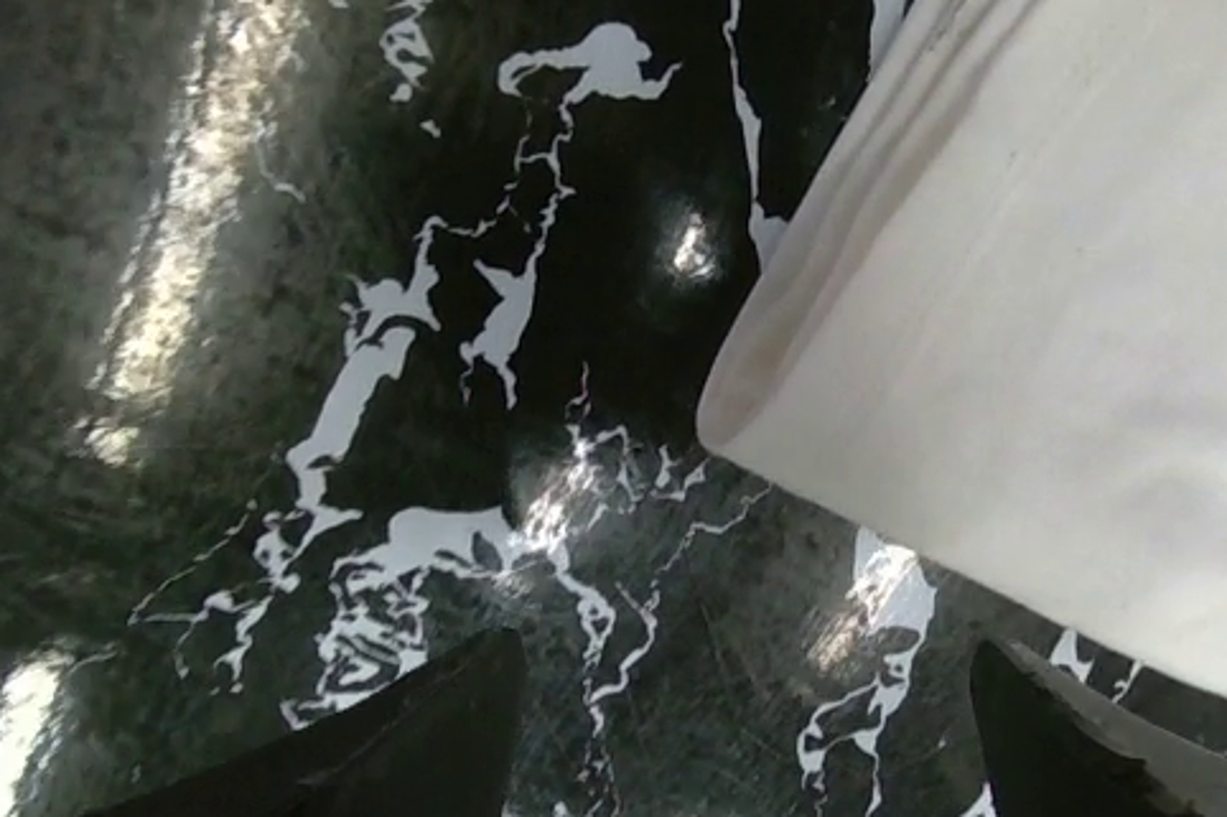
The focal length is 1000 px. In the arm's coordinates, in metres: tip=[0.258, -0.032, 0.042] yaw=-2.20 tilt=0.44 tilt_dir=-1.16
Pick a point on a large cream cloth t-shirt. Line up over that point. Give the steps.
Large cream cloth t-shirt: at (1159, 306)
Spot straight below the gripper: (707, 561)
Gap right in the picture ≈ 0.080 m
Gap up in the picture ≈ 0.043 m
Picture right, in the arm's axes = (cos(yaw), sin(yaw)) = (cos(-2.20), sin(-2.20)) = (-0.589, -0.808)
Picture up, in the arm's axes = (-sin(yaw), cos(yaw)) = (0.808, -0.589)
Move = gap right × picture right + gap up × picture up = 0.080 × (-0.589, -0.808) + 0.043 × (0.808, -0.589) = (-0.012, -0.090) m
Target = tip + move = (0.258, -0.032) + (-0.012, -0.090) = (0.246, -0.122) m
Distance to move = √((-0.012)² + (-0.090)²) = 0.091 m
Lined up already (within 0.02 m)? 0.091 ≥ 0.02, so no
